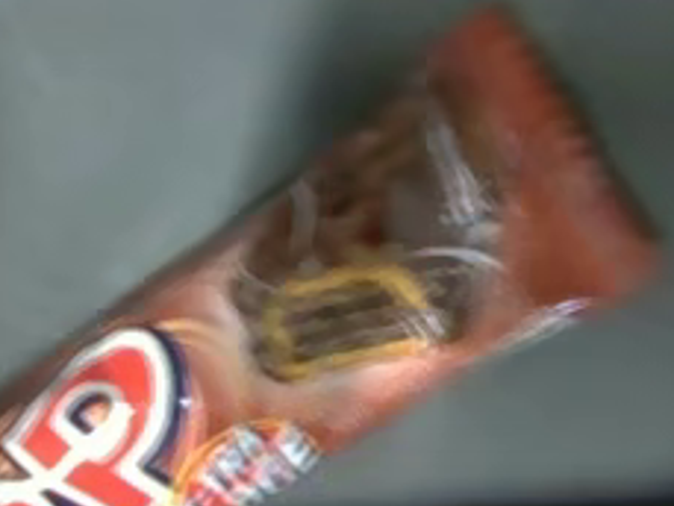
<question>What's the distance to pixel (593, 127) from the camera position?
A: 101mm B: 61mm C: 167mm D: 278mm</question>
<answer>C</answer>
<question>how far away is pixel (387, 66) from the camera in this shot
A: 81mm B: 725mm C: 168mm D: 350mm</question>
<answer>C</answer>
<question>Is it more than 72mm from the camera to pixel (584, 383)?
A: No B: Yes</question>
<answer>B</answer>
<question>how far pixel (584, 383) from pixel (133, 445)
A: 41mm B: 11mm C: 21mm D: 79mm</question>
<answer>D</answer>
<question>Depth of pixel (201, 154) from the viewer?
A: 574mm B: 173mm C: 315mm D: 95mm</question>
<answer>B</answer>
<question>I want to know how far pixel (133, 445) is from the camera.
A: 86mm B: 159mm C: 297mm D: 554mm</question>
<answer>B</answer>
